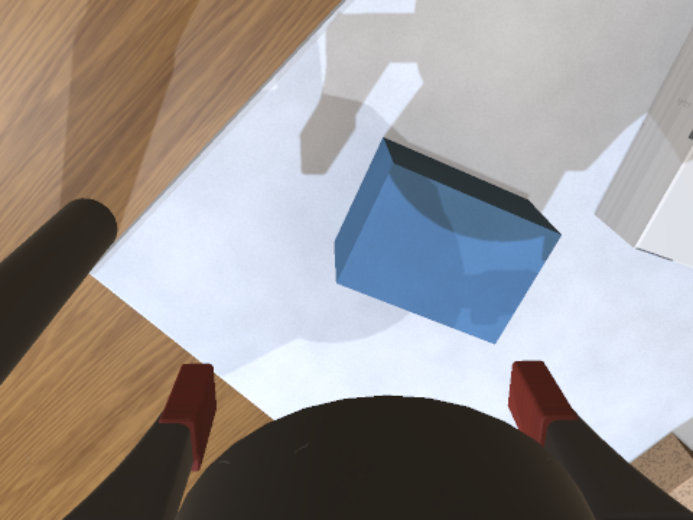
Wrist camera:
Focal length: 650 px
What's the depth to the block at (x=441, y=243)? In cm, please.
It's 21.5 centimetres away.
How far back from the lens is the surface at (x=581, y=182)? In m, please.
Approximately 0.248 metres.
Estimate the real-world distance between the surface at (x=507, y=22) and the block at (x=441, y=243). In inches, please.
My estimate is 3.1 inches.
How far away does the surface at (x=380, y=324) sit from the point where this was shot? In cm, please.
The camera is 26.8 centimetres from the surface at (x=380, y=324).
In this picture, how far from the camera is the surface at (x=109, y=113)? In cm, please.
92.8 centimetres.
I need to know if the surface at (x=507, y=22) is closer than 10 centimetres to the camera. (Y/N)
N
